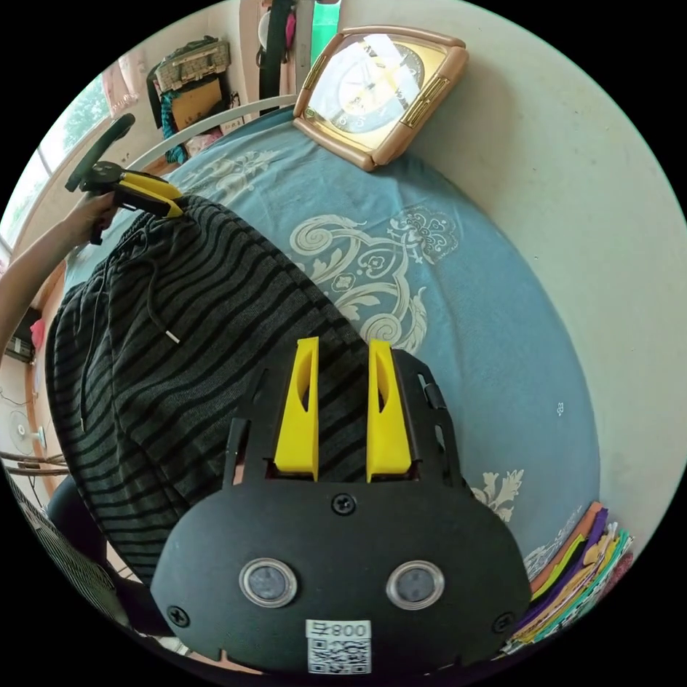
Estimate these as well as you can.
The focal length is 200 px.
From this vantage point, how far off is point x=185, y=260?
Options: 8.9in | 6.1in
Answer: 8.9in
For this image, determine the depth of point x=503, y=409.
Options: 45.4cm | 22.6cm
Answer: 22.6cm
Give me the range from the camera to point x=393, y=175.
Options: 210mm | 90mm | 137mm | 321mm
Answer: 321mm
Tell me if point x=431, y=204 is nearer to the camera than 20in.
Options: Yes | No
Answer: Yes
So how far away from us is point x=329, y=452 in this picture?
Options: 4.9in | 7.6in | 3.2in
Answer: 7.6in
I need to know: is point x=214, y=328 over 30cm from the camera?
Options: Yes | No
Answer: No
